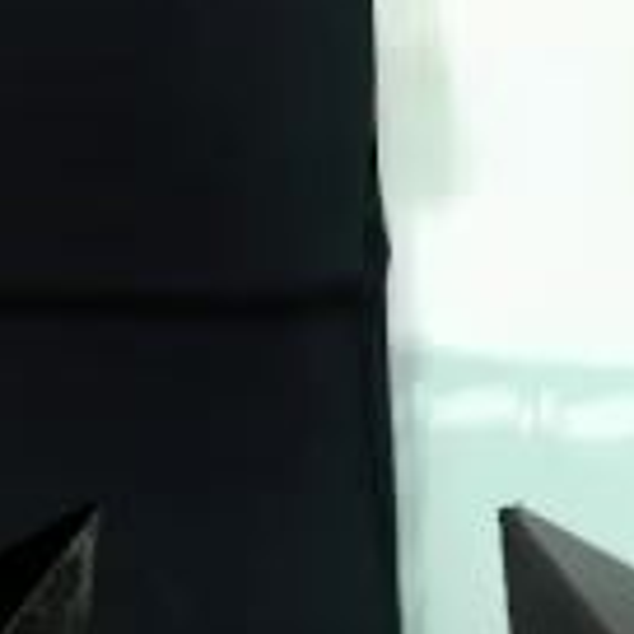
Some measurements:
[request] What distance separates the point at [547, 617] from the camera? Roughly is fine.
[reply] 17 cm
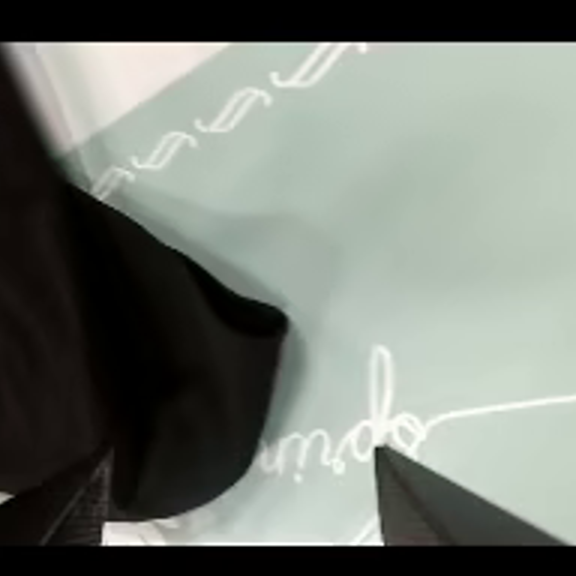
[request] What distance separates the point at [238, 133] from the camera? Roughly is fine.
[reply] 25 cm
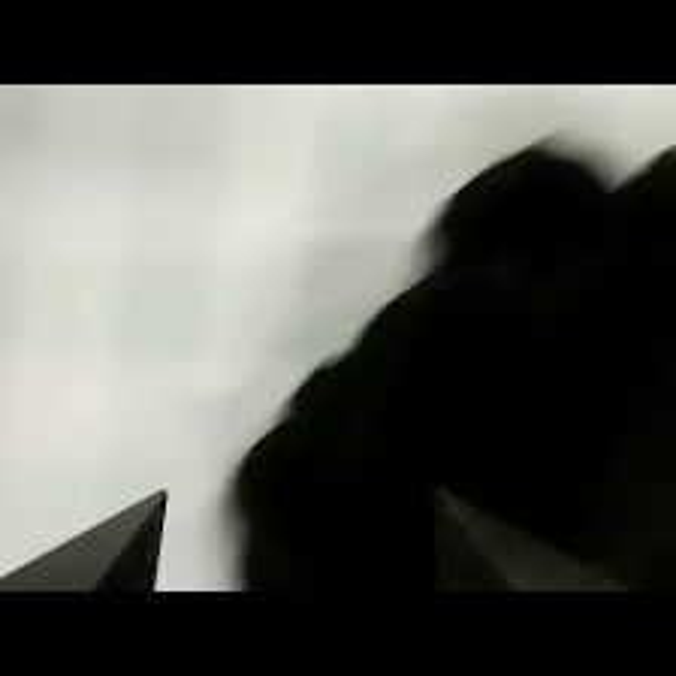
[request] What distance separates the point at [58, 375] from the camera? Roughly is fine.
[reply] 31 cm
